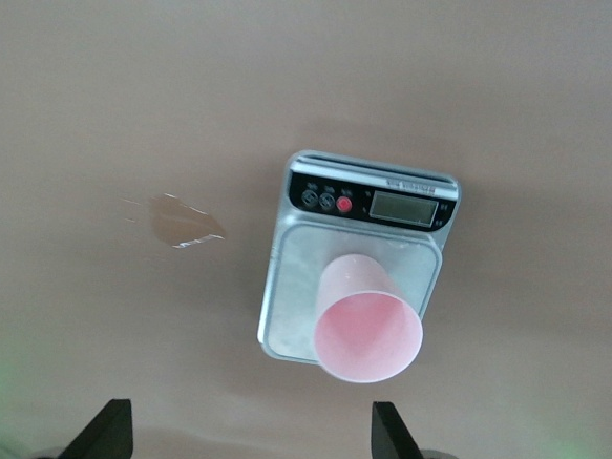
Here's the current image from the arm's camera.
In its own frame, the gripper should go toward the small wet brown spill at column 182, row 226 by 81 mm left and 71 mm up.
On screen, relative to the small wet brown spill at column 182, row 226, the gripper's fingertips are lower.
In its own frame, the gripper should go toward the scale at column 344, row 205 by 65 mm right and 90 mm up.
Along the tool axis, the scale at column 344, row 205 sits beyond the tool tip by 188 mm.
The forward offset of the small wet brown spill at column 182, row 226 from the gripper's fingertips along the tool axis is 223 mm.
